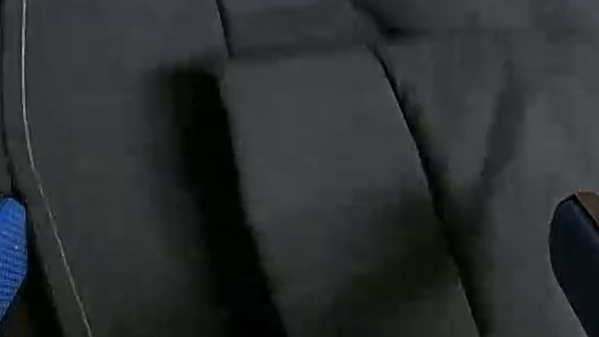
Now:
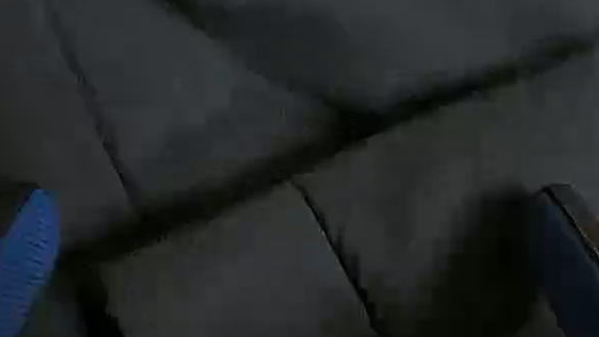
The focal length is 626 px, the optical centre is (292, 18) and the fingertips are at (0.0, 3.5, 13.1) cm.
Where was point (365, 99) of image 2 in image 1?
[422, 28]
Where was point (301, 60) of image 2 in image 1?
out of view
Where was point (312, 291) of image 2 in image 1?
[383, 138]
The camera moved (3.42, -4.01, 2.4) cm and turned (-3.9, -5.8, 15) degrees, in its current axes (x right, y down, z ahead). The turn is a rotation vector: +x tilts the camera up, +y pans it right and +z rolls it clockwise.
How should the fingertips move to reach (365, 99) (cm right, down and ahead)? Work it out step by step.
In image 1: (422, 28)
Lens distortion: small
Corrected for the turn = (422, 28) rotated by (3.9, 5.8, -15) degrees = (482, -58)
Parallax in y = -58 - 99 = -157 px
Pixels from centre = -58 - 18 = -76 px
Depth = (focal length × move down - pixels from centre × move ahead) / parallax = (626 × (-4.01) - (-76) × 2.4) / (-157) = (-2510.26 - (-182.4)) / (-157) = -2327.86 / (-157) = 14.8 cm
Right of the camera = (x - centre x) × depth / focal length = (365 - 292) × 14.8 / 626 = 1.7 cm
Down from the camera = (y - centre y) × depth / focal length = (99 - 18) × 14.8 / 626 = 1.9 cm
From the fingertips = (right, down, depth) - fingertips = (1.7, 1.9, 14.8) - (0.0, 3.5, 13.1) = (1.7, -1.6, 1.7) cm
Is that point where the fingertips would close? no
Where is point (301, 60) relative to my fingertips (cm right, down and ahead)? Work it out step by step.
In image 1: out of view, so can't triangulate
Depth ≈ 14.7 cm
Right of the camera = (x - centre x) × depth / focal length = (301 - 292) × 14.7 / 626 = 0.2 cm
Down from the camera = (y - centre y) × depth / focal length = (60 - 18) × 14.7 / 626 = 1.0 cm
From the fingertips = (right, down, depth) - fingertips = (0.2, 1.0, 14.7) - (0.0, 3.5, 13.1) = (0.2, -2.5, 1.6) cm
Is that point where the fingertips would close? no
